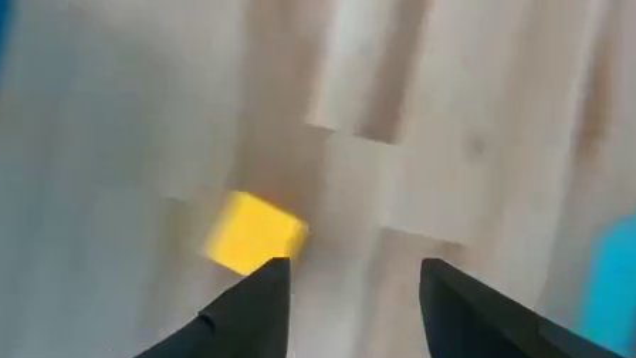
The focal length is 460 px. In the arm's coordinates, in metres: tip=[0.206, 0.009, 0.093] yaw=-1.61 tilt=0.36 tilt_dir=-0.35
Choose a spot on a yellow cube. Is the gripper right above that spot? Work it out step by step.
Yellow cube: pixel (259, 233)
Going straight down, the gripper lands at: (316, 238)
Gap right in the picture ≈ -0.026 m
Gap up in the picture ≈ 0.006 m
Picture right, in the arm's axes = (cos(yaw), sin(yaw)) = (cos(-1.61), sin(-1.61)) = (-0.039, -0.999)
Picture up, in the arm's axes = (-sin(yaw), cos(yaw)) = (0.999, -0.039)
Move = gap right × picture right + gap up × picture up = -0.026 × (-0.039, -0.999) + 0.006 × (0.999, -0.039) = (0.007, 0.026) m
Goal = tip + move = (0.206, 0.009) + (0.007, 0.026) = (0.213, 0.035) m
Distance to move = √(0.007² + 0.026²) = 0.027 m
Lined up (within 0.02 m)? 0.027 ≥ 0.02, so no
